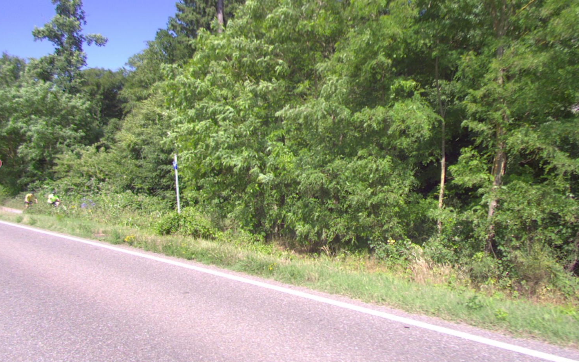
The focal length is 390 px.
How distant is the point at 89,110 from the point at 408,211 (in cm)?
3686

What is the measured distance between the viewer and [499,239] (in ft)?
26.4

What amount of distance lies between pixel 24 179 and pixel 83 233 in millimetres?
33263

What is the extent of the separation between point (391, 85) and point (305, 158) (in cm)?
354

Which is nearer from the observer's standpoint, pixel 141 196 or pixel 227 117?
pixel 227 117

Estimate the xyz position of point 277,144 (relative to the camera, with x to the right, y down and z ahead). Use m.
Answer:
(-0.33, -1.02, 11.04)

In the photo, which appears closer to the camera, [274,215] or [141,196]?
[274,215]

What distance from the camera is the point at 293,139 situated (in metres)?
11.9

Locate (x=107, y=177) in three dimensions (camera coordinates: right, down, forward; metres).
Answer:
(-13.72, -0.25, 29.81)

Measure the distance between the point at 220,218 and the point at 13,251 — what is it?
670cm

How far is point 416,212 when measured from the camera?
10361 millimetres

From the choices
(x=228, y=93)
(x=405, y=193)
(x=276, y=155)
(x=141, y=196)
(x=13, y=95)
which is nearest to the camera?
(x=405, y=193)

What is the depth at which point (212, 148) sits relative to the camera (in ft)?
35.5

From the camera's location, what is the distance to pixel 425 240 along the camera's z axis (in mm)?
11696

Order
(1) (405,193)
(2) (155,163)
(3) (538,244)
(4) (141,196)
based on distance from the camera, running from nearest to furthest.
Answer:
(3) (538,244) < (1) (405,193) < (2) (155,163) < (4) (141,196)

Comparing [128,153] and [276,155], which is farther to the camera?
[128,153]

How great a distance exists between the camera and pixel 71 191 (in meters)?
31.2

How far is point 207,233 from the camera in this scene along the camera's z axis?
10.8 meters

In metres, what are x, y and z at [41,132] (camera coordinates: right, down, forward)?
(-20.36, -3.91, 32.54)

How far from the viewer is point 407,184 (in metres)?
8.96

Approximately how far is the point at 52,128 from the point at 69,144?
3758 millimetres

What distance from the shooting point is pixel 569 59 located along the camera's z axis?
21.2ft

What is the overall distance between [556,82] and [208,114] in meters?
8.77
